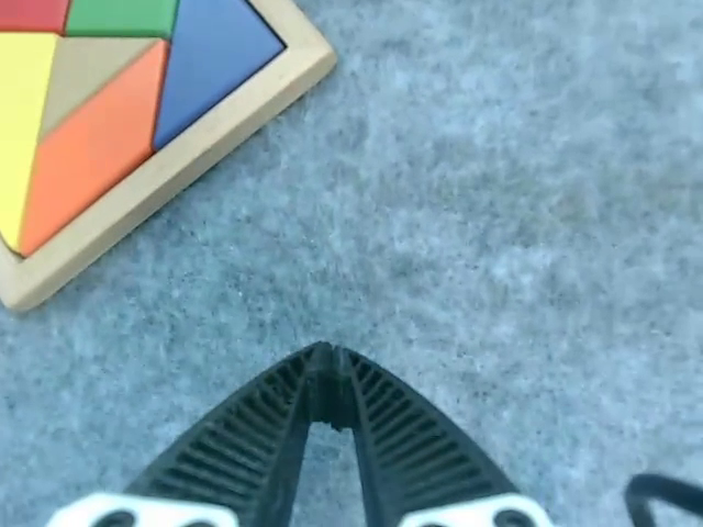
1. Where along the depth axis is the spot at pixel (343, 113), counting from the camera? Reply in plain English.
Approximately 14.5 cm.
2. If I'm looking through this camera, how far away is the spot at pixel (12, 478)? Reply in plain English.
That's 14.4 cm.
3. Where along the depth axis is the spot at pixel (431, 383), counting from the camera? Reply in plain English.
Depth: 13.3 cm.
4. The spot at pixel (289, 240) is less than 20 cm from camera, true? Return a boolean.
true
